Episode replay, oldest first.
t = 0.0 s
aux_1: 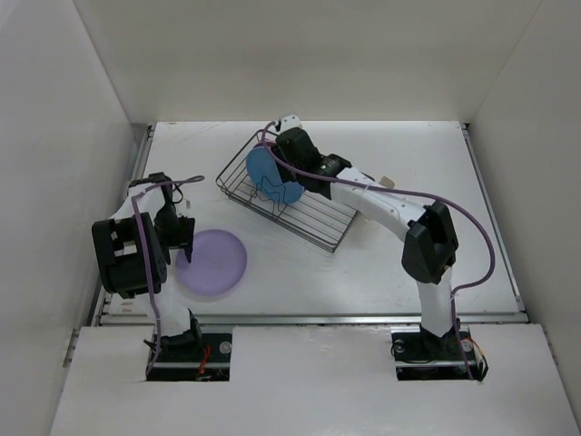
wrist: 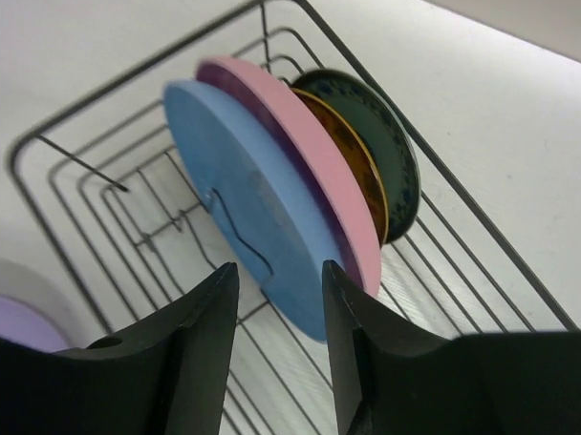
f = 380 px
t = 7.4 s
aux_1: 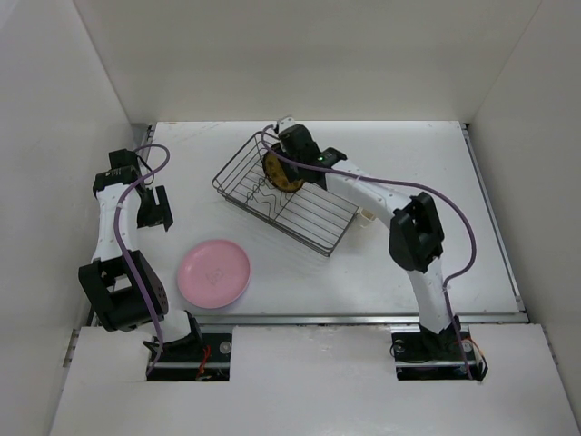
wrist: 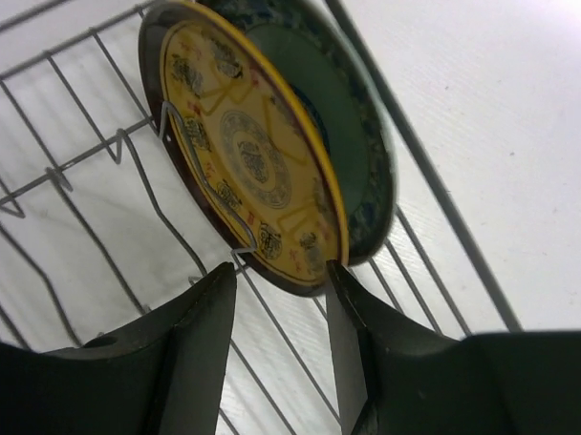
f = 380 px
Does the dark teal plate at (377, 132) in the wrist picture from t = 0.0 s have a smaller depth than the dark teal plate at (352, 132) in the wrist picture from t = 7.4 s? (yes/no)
No.

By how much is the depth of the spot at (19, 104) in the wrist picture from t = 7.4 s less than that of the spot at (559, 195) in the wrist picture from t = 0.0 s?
144mm.

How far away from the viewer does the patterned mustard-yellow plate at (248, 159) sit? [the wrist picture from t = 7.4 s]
185mm.

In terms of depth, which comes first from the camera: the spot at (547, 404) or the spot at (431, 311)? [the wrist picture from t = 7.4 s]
The spot at (547, 404).

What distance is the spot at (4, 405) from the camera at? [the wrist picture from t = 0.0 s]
34mm.

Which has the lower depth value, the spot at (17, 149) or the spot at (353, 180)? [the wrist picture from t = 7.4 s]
The spot at (353, 180).

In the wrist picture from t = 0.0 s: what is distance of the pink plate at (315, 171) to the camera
158mm.

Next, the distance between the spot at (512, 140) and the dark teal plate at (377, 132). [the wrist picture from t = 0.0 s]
223mm.

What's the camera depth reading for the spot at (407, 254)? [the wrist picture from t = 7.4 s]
279mm.

